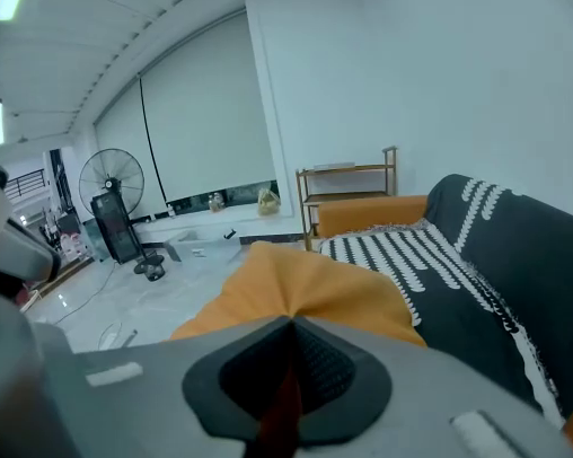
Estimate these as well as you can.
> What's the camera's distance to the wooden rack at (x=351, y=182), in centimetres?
It's roughly 135.1 centimetres from the lens.
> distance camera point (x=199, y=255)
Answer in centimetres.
Maybe 150.7 centimetres.
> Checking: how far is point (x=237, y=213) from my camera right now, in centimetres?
Depth: 179.4 centimetres.
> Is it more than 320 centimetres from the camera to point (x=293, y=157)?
No
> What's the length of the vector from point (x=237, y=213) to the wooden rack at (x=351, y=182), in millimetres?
roughly 1177 millimetres
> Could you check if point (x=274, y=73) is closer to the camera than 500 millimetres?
No
